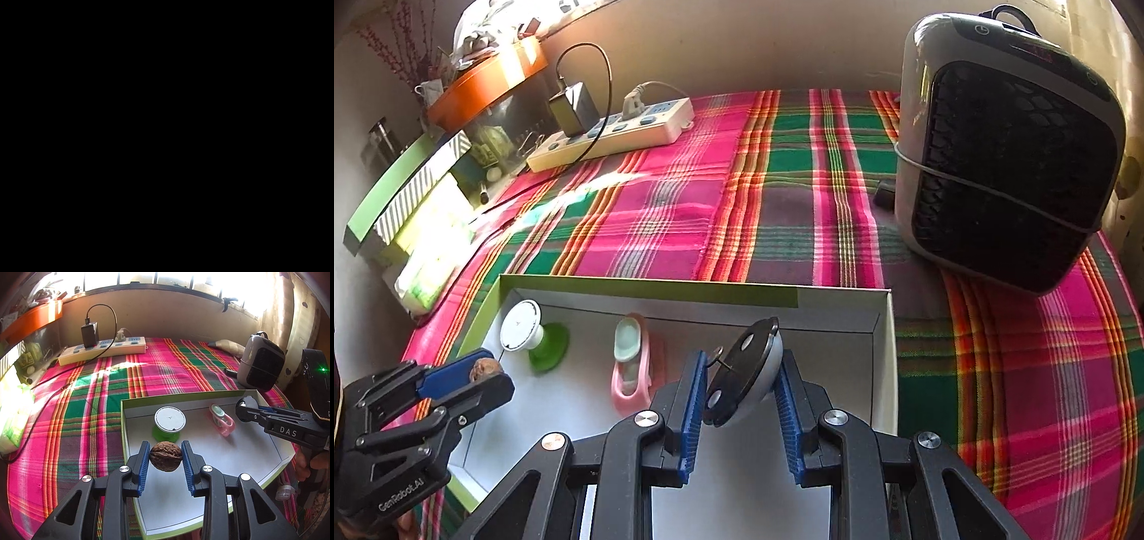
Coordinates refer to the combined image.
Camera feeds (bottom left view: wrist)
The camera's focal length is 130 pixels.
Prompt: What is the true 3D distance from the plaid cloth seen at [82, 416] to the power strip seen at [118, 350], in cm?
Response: Around 20.1 cm, point to point.

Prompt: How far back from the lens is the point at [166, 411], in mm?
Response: About 143 mm from the camera.

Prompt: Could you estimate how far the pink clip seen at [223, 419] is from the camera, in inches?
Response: 6.5 in, roughly.

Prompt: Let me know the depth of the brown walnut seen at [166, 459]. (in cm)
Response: Depth: 10.5 cm.

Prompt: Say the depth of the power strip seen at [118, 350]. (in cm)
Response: Close to 27.8 cm.

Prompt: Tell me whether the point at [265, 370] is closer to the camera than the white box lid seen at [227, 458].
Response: No.

